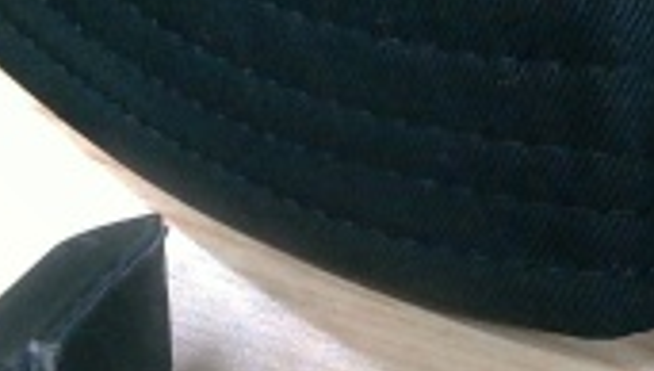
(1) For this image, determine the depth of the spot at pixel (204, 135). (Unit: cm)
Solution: 11.4 cm
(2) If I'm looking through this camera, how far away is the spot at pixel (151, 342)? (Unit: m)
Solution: 0.086 m
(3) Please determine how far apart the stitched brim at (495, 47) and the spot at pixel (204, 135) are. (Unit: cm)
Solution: 4.3 cm
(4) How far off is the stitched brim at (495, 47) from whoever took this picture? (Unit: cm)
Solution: 8.9 cm
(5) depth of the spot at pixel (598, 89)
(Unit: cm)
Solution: 8.4 cm
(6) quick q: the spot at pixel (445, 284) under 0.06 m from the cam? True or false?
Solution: False
